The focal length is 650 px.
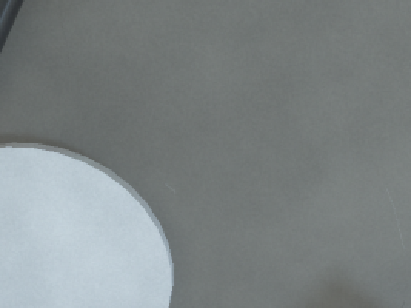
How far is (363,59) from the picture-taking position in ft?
0.584

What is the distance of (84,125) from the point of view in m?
0.194

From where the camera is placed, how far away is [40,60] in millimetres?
188

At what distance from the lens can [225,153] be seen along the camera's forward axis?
192 mm

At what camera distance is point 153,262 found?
203mm

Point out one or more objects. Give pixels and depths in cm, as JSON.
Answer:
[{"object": "coaster", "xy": [34, 265], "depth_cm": 20.7}]

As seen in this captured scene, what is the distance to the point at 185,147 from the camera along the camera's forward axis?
19.3 centimetres

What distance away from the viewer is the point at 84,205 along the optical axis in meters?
0.198
